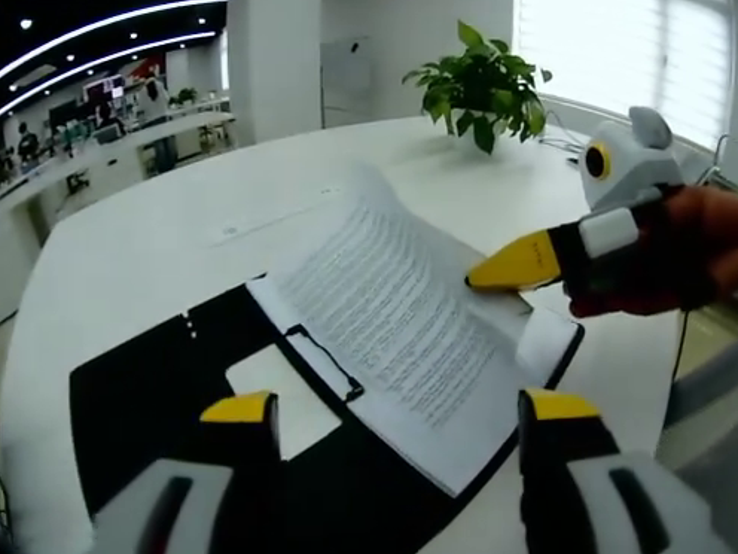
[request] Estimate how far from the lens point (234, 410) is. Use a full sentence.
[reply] The distance between the lens and point (234, 410) is 9.1 cm.
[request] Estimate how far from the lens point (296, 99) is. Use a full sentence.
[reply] The distance between the lens and point (296, 99) is 257.2 cm.
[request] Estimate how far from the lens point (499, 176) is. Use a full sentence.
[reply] The distance between the lens and point (499, 176) is 64.9 cm.
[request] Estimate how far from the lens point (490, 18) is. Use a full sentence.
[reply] The distance between the lens and point (490, 18) is 168.9 cm.
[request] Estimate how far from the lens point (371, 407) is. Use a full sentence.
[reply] The distance between the lens and point (371, 407) is 22.2 cm.
